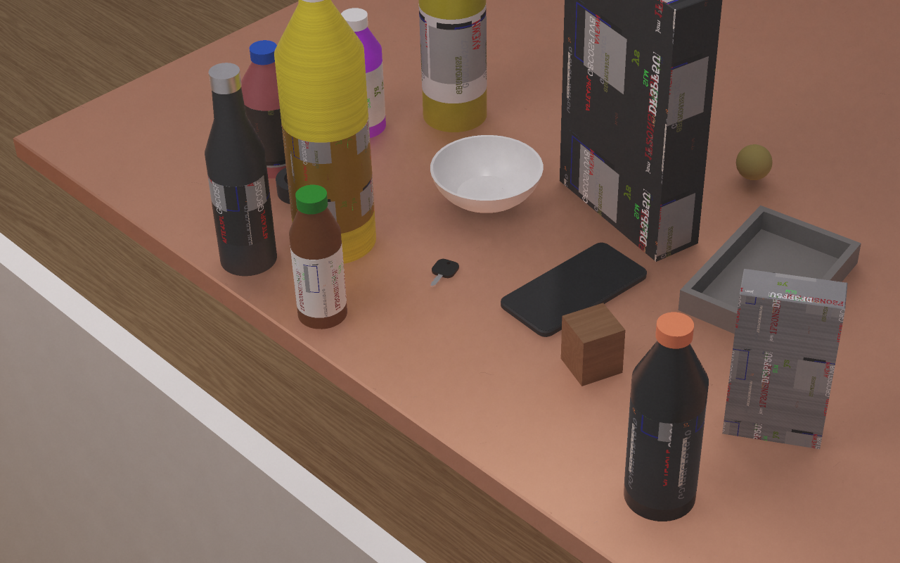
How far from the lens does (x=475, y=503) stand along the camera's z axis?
8.107ft

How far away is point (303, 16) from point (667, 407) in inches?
20.55

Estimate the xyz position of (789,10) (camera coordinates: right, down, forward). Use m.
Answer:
(0.440, -0.350, 2.038)

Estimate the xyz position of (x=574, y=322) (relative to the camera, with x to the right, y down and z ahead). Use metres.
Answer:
(0.118, 0.039, 1.489)

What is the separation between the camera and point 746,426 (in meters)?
1.434

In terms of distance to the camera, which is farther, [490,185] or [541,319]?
[490,185]

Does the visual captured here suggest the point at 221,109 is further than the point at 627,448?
Yes

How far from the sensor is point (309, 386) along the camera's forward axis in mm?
2686

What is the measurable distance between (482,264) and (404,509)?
35.60 inches

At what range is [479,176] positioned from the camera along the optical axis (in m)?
1.762

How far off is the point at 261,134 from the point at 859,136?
0.685 meters

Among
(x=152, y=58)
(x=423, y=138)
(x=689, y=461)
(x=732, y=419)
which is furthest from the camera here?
(x=152, y=58)

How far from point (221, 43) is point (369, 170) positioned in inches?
18.99

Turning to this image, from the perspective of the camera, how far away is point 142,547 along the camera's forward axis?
1235mm

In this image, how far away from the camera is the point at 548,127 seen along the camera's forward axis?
6.047ft

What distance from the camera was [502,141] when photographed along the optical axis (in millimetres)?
1759

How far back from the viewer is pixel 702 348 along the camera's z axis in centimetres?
154.0

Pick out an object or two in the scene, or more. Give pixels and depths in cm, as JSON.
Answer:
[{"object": "box", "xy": [783, 357], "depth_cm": 137.3}]
